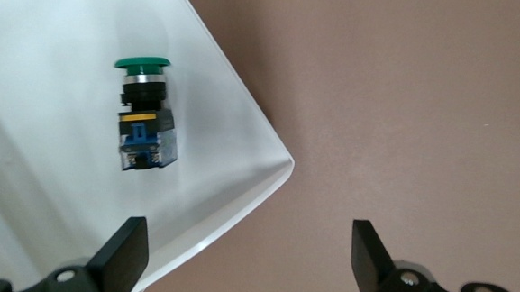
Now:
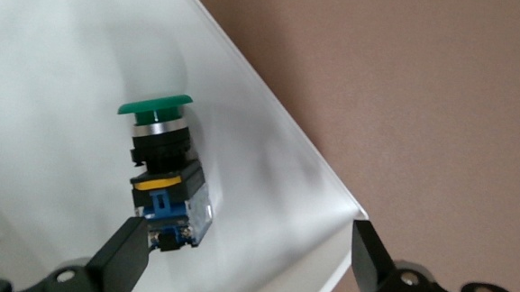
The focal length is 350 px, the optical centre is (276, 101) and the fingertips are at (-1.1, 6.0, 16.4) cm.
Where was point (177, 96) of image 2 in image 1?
[159, 58]
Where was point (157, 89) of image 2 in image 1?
[144, 54]
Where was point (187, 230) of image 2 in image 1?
[157, 155]
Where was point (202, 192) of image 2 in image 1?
[171, 134]
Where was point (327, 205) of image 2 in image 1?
[267, 153]
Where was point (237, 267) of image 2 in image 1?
[193, 194]
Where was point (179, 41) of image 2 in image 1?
[165, 20]
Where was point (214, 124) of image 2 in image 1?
[186, 86]
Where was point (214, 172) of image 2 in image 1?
[181, 122]
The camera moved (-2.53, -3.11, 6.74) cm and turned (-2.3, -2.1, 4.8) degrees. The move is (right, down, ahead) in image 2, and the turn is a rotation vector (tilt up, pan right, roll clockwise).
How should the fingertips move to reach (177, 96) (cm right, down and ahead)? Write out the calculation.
In image 1: (159, 58)
Lens distortion: small
Corrected for the turn = (159, 58) rotated by (2.3, 2.1, -4.8) degrees = (169, 54)
Parallax in y = 54 - 96 = -42 px
Pixels from centre = 54 - 101 = -47 px
Depth = (focal length · move down - pixels from centre · move ahead) / parallax = (350 · (-3.11) - (-47) · 6.74) / (-42) = (-1088.5 - (-316.78)) / (-42) = -771.72 / (-42) = 18.4 cm
Right of the camera = (x - centre x) · depth / focal length = (177 - 276) · 18.4 / 350 = -5.2 cm
Down from the camera = (y - centre y) · depth / focal length = (96 - 101) · 18.4 / 350 = -0.3 cm
Offset = (right, down, depth) - fingertips = (-5.2, -0.3, 18.4) - (-1.1, 6.0, 16.4) = (-4.1, -6.3, 2.0) cm
Between the fingers? no
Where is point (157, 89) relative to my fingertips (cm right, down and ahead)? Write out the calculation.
In image 1: (144, 54)
Lens distortion: small
Corrected for the turn = (144, 54) rotated by (2.3, 2.1, -4.8) degrees = (154, 51)
Parallax in y = 51 - 89 = -38 px
Pixels from centre = 51 - 101 = -50 px
Depth = (focal length · move down - pixels from centre · move ahead) / parallax = (350 · (-3.11) - (-50) · 6.74) / (-38) = (-1088.5 - (-337)) / (-38) = -751.5 / (-38) = 19.8 cm
Right of the camera = (x - centre x) · depth / focal length = (157 - 276) · 19.8 / 350 = -6.7 cm
Down from the camera = (y - centre y) · depth / focal length = (89 - 101) · 19.8 / 350 = -0.7 cm
Offset = (right, down, depth) - fingertips = (-6.7, -0.7, 19.8) - (-1.1, 6.0, 16.4) = (-5.6, -6.7, 3.4) cm
Between the fingers? no
